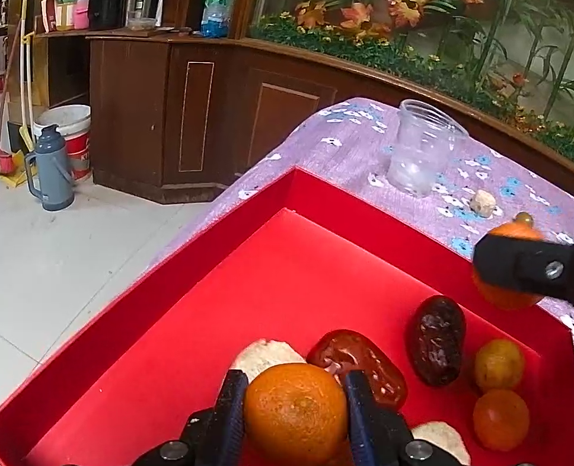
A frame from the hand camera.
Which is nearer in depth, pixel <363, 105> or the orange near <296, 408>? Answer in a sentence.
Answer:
The nearer to the camera, of pixel <363, 105> and the orange near <296, 408>, is the orange near <296, 408>.
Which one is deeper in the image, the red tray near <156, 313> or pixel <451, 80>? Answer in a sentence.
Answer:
Of pixel <451, 80> and the red tray near <156, 313>, the one with the larger depth is pixel <451, 80>.
